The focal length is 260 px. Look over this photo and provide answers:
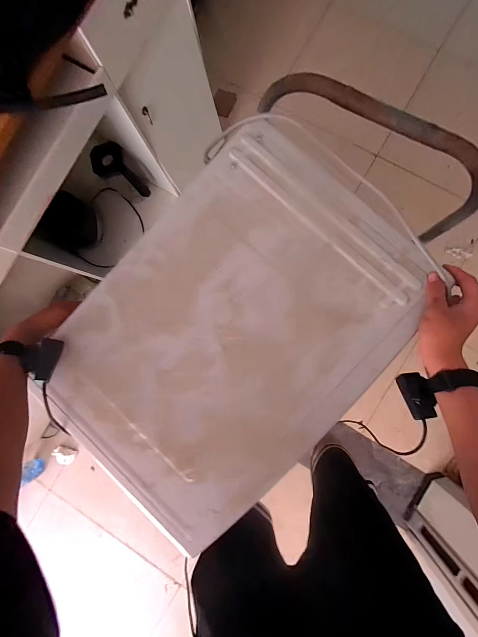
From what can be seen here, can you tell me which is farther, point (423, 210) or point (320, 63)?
point (320, 63)

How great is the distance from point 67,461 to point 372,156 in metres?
2.009

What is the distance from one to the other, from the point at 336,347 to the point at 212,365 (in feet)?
0.650

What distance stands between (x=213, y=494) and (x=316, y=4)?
1885 millimetres

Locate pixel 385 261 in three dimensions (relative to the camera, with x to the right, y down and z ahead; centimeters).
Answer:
(23.1, -9.1, 41.5)

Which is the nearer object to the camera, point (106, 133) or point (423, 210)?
point (106, 133)

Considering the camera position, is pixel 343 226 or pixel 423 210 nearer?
pixel 343 226

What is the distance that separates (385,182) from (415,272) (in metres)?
1.119

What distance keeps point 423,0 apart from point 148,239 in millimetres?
1748

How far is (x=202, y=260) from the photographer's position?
0.441 meters

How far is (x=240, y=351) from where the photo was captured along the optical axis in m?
0.426

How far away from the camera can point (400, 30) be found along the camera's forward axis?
1204mm

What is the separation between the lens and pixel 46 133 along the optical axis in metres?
0.614

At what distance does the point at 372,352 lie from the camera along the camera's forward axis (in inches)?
15.92

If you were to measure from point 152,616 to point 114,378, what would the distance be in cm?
142.9

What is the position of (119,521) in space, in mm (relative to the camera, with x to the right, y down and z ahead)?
(-553, 943, 1216)

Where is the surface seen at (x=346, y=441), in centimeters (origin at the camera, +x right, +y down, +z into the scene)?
(48.6, 55.8, 118.5)

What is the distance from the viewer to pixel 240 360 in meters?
0.425

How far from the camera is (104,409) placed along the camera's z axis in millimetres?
433

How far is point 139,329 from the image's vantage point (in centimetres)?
43.5

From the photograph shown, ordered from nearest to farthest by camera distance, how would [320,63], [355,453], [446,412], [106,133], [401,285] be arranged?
[446,412] < [401,285] < [106,133] < [355,453] < [320,63]

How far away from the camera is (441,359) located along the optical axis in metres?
0.378

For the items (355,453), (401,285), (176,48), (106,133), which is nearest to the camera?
(401,285)
